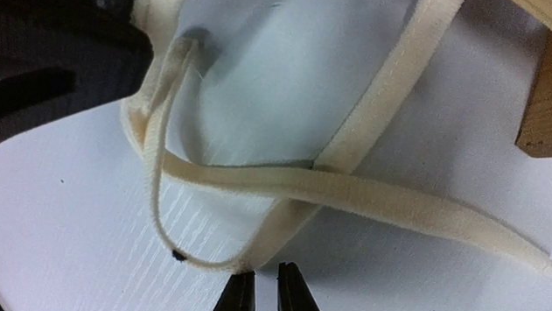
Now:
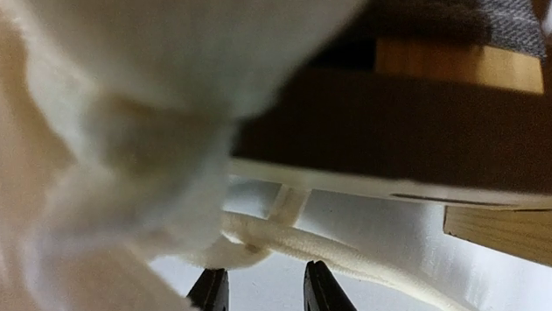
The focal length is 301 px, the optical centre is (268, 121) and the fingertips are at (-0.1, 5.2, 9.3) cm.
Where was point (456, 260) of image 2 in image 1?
[535, 195]
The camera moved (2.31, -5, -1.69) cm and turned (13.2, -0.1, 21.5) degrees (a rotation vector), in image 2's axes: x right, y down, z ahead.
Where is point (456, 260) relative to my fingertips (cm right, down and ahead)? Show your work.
In image 1: (535, 195)
Lens distortion: too large to triangulate
Depth: about 9.6 cm
Right of the camera: about 7.6 cm
Down from the camera: about 5.6 cm
Offset = (right, down, depth) - fingertips = (7.6, 5.6, 9.6) - (-0.1, 5.2, 9.3) = (7.7, 0.4, 0.3) cm
Would the fingertips close on that exact spot? no
